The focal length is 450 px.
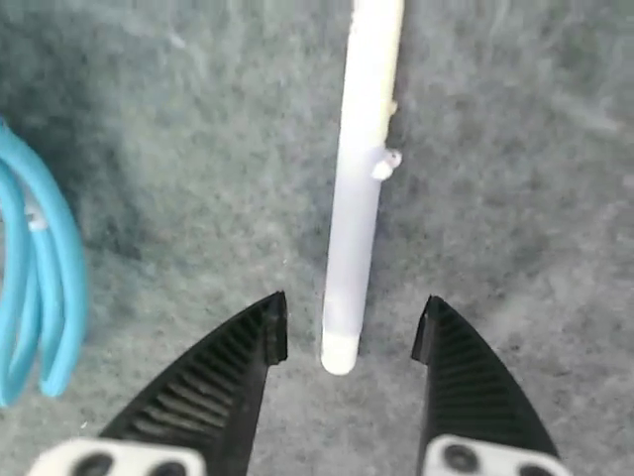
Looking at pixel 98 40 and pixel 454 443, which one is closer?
pixel 454 443

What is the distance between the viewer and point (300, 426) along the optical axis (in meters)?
0.157

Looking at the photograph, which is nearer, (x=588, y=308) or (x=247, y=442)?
(x=247, y=442)

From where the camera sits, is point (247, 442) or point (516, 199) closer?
point (247, 442)

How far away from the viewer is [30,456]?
16.6 centimetres

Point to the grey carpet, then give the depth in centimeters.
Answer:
(515, 119), 12.1 centimeters

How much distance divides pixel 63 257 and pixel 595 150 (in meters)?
0.147

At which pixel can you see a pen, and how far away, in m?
(362, 149), 0.119 m

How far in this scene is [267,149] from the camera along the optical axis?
0.126 metres

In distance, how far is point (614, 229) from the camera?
0.427 feet

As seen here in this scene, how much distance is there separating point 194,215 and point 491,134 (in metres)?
0.088

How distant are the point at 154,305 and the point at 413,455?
0.341 feet

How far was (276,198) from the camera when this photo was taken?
5.13 inches

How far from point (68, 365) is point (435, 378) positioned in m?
0.100

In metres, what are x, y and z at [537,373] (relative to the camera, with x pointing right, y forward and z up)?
(0.069, 0.147, -0.044)

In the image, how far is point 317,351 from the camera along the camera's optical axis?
0.147 metres

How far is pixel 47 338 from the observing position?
4.99 inches

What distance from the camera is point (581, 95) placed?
119mm

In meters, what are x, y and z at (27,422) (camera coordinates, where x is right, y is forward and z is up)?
(-0.107, 0.160, -0.066)
